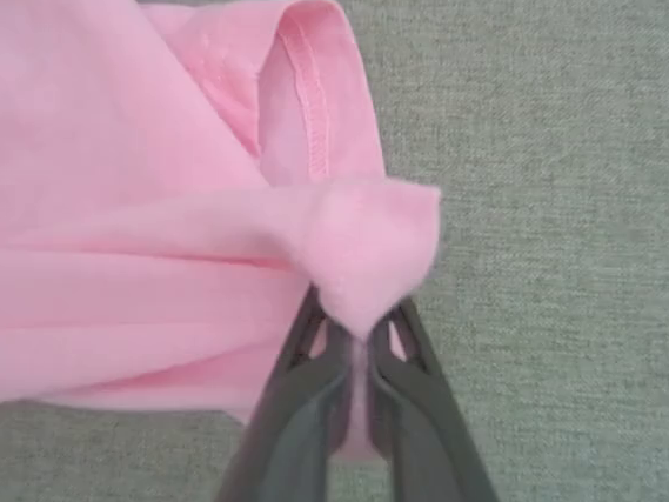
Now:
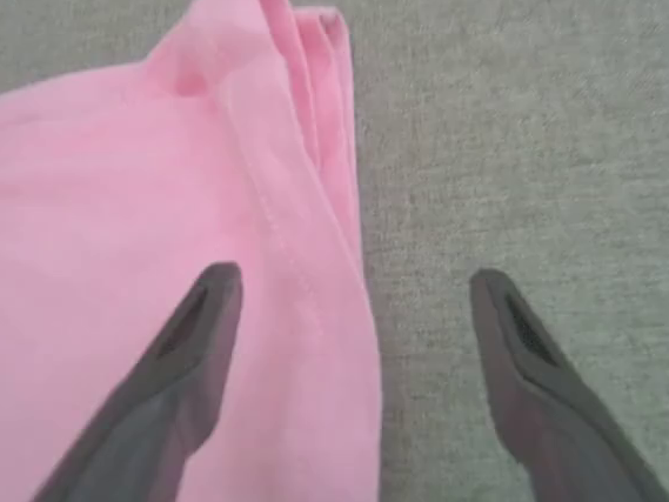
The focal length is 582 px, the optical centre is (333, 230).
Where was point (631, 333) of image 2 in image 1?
[634, 74]
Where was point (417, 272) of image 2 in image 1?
[467, 19]
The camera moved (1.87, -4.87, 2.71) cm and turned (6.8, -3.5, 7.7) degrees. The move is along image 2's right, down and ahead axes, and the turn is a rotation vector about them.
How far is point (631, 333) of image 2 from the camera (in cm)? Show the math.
Match in image 1: (634, 74)
Lens distortion: small
With the camera's turn undone = (634, 74) rotated by (-6.8, 3.5, -7.7) degrees = (652, 101)
Shift in y = 101 − 333 = -232 px
Pixels from centre = 101 − 230 = -129 px
Depth = (focal length × move down − pixels from centre × move ahead) ÷ shift = (582 × (-4.87) − (-129) × 2.71) ÷ (-232) = (-2834.34 − (-349.59)) ÷ (-232) = -2484.75 ÷ (-232) = 10.7 cm
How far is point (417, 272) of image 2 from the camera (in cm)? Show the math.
Match in image 1: (467, 19)
Lens distortion: small
With the camera's turn undone = (467, 19) rotated by (-6.8, 3.5, -7.7) degrees = (475, 74)
Shift in y = 74 − 272 = -198 px
Pixels from centre = 74 − 230 = -156 px
Depth = (focal length × move down − pixels from centre × move ahead) ÷ shift = (582 × (-4.87) − (-156) × 2.71) ÷ (-198) = (-2834.34 − (-422.76)) ÷ (-198) = -2411.58 ÷ (-198) = 12.2 cm
